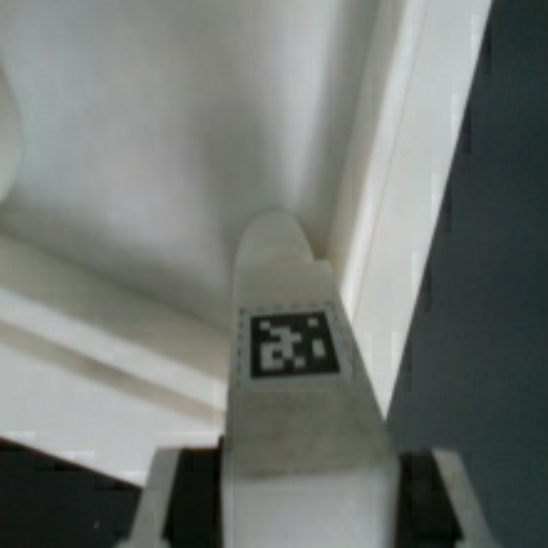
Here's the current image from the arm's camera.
Operator: Could you estimate how far the surface at (x=489, y=420) is from the camera?
Robot: ~19.2 cm
Operator: what depth is the surface at (x=447, y=194) at
Robot: ~16.7 cm
Operator: Tell me if the surface at (x=60, y=192) is nearer to the camera than 9 cm.
Robot: nope
Operator: For my depth test, please say which of the surface at (x=274, y=256) and the surface at (x=487, y=509) is the farther object.
Robot: the surface at (x=487, y=509)
